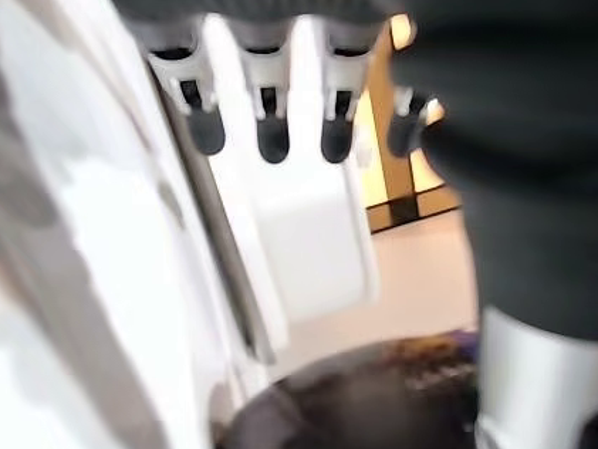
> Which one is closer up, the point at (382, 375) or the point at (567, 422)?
point at (567, 422)
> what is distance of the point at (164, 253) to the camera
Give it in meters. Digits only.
0.170
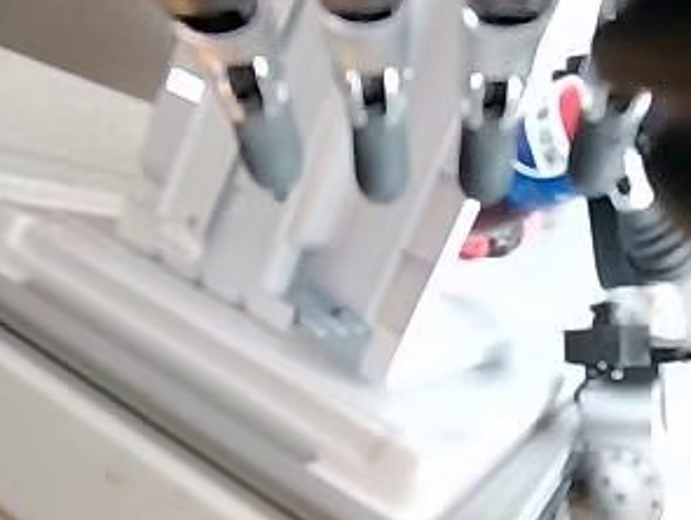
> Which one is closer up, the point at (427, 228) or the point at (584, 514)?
point at (427, 228)
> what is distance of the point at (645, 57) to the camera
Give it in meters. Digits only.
0.064
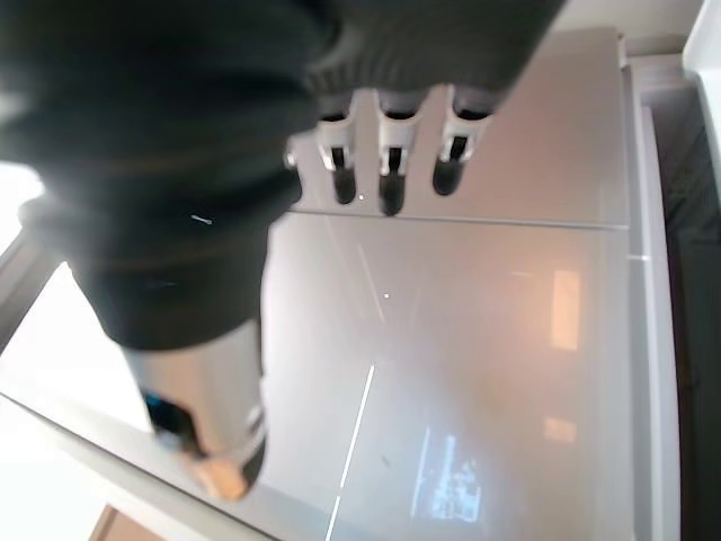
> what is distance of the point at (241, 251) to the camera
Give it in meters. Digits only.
0.066
